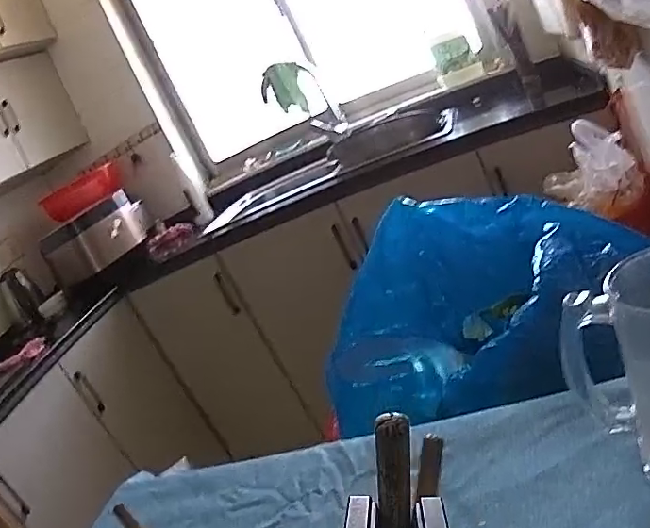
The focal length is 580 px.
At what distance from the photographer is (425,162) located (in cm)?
134.9

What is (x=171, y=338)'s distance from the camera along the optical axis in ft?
5.690

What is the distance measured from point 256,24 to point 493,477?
6.209 ft

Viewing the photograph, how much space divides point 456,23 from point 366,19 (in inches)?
11.72

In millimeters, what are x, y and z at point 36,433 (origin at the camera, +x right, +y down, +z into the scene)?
(-708, 376, 1234)

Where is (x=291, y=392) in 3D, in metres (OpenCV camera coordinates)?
(-0.102, 0.385, 1.714)

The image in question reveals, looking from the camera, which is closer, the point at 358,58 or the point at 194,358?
the point at 194,358

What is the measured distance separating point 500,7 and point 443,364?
125.9cm

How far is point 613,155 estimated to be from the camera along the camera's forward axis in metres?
0.986

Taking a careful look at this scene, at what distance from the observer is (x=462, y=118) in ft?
4.920

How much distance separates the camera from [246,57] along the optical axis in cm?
201.2

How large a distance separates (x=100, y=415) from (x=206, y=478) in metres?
0.987

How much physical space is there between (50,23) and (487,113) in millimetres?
1694

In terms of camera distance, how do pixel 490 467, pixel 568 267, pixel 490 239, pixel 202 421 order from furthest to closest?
pixel 202 421
pixel 490 239
pixel 568 267
pixel 490 467

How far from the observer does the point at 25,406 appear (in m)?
1.231

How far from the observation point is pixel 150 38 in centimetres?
205.4

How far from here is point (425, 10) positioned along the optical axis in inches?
70.29

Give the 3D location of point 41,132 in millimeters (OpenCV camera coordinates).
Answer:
(-1037, -513, 1910)

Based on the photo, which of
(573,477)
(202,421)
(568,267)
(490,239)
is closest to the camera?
(573,477)

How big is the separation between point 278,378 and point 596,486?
1405 mm

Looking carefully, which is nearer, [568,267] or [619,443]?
[619,443]

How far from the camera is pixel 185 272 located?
5.329 ft

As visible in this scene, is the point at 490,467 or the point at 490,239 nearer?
the point at 490,467
